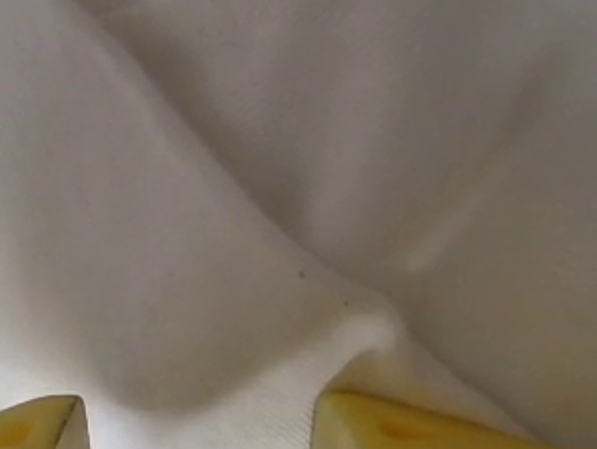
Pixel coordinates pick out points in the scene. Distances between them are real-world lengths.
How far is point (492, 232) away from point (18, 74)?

5.5 cm

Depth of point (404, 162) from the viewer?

7.9 cm

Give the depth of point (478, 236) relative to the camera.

8.1 cm

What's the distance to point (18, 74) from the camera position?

8.8 cm

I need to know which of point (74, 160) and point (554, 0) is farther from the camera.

Point (74, 160)

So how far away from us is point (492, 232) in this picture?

8.0 cm

